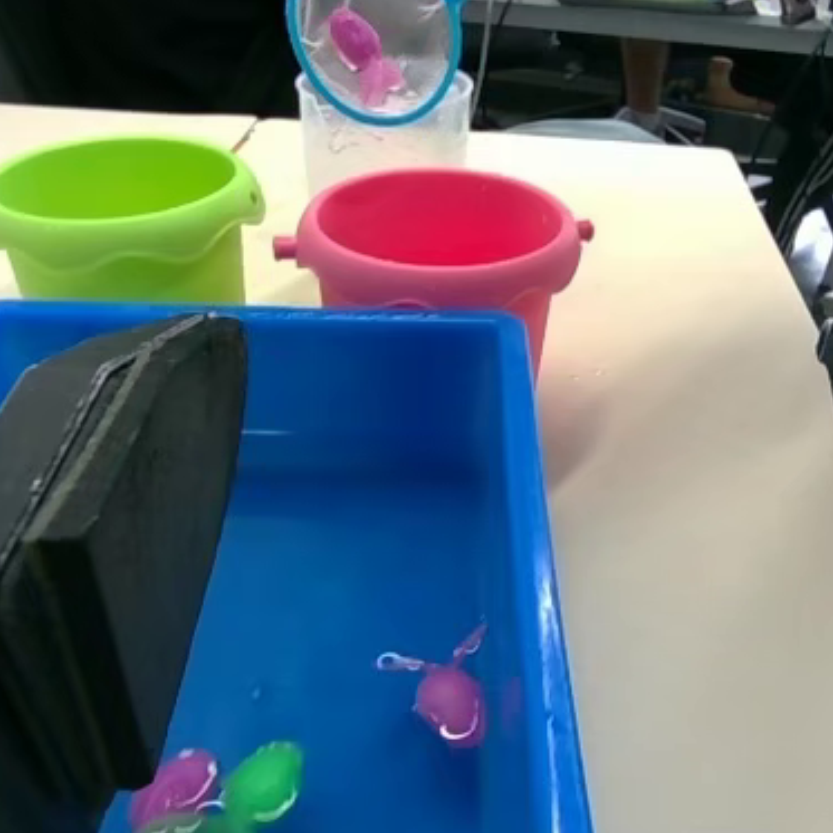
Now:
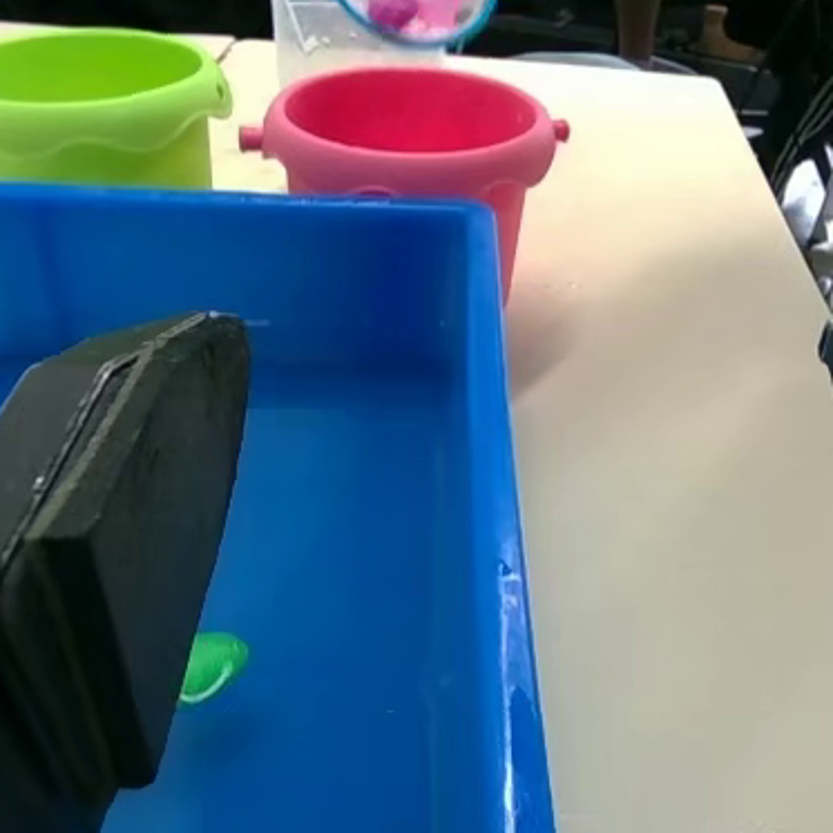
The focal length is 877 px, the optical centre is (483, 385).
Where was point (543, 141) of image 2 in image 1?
[570, 246]
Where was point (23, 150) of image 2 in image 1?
[67, 265]
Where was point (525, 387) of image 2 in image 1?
[559, 481]
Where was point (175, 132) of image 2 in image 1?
[211, 241]
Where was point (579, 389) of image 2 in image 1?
[608, 486]
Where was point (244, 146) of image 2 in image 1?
[278, 254]
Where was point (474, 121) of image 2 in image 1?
[502, 230]
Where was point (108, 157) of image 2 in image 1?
[148, 268]
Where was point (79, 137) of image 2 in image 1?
[121, 250]
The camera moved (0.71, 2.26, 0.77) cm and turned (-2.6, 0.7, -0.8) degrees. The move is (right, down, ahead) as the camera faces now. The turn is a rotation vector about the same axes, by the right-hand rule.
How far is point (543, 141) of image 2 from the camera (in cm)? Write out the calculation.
Same point in image 1: (570, 246)
Lens distortion: small
Without the rotation = (570, 246) rotated by (2.6, -0.7, 0.8) degrees = (562, 206)
Shift in y = 206 - 141 = 65 px
Pixels from centre = 206 - 385 = -179 px
Depth = (focal length · move down - pixels from centre · move ahead) / shift = (877 · 2.26 - (-179) · 0.77) / 65 = (1982.02 - (-137.83)) / 65 = 2119.85 / 65 = 32.6 cm
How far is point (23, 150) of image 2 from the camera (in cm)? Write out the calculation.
Same point in image 1: (67, 265)
Lens distortion: small
Without the rotation = (67, 265) rotated by (2.6, -0.7, 0.8) degrees = (53, 217)
Shift in y = 217 - 150 = 67 px
Pixels from centre = 217 - 385 = -168 px
Depth = (focal length · move down - pixels from centre · move ahead) / shift = (877 · 2.26 - (-168) · 0.77) / 67 = (1982.02 - (-129.36)) / 67 = 2111.38 / 67 = 31.5 cm
